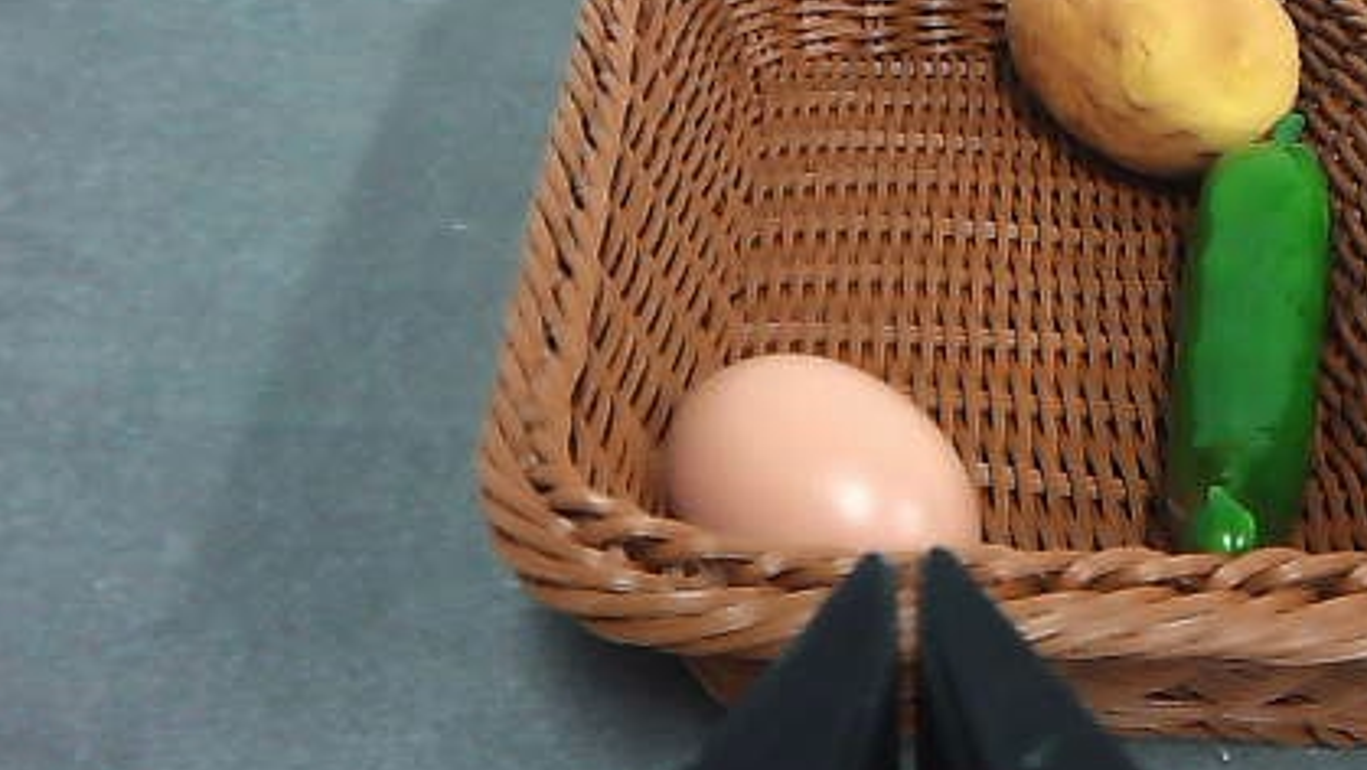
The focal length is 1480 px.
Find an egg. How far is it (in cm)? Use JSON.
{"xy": [794, 448], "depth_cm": 23.9}
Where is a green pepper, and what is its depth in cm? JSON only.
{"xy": [1251, 327], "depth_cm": 29.8}
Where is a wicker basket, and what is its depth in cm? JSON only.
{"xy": [800, 164], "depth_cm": 39.0}
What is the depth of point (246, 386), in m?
0.31
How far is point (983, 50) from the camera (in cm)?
44.3
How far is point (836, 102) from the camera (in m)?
0.42
